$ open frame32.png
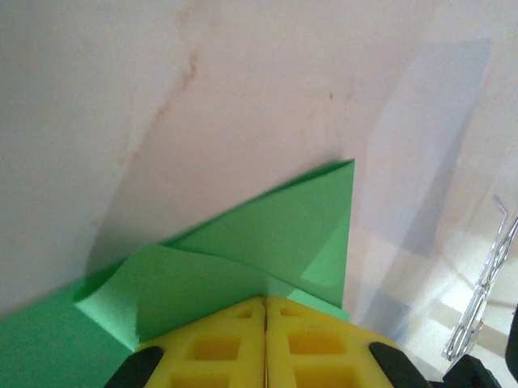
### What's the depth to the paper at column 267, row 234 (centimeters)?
8 centimeters.

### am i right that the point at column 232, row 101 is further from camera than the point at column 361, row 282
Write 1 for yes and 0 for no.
0

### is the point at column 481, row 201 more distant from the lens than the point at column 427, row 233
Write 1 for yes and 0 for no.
1

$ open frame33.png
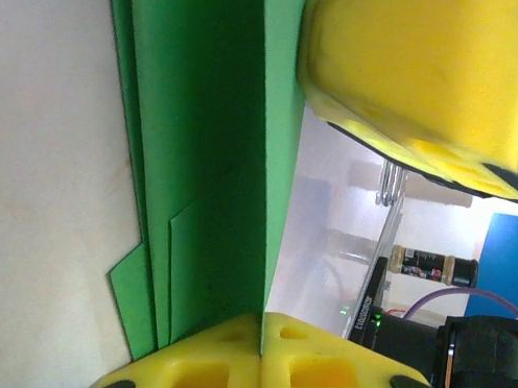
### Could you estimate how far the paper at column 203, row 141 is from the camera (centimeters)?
7 centimeters, roughly.

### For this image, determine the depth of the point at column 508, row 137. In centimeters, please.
Close to 6 centimeters.

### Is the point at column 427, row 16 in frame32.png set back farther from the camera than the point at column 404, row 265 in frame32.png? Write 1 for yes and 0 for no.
0

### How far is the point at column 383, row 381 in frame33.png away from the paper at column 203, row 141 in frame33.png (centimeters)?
5 centimeters or so.

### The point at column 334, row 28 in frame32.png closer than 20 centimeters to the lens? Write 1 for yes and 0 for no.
1

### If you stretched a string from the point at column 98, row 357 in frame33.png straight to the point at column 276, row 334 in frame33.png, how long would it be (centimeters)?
I'd say 3 centimeters.

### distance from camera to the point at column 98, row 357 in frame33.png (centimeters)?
Depth: 6 centimeters.

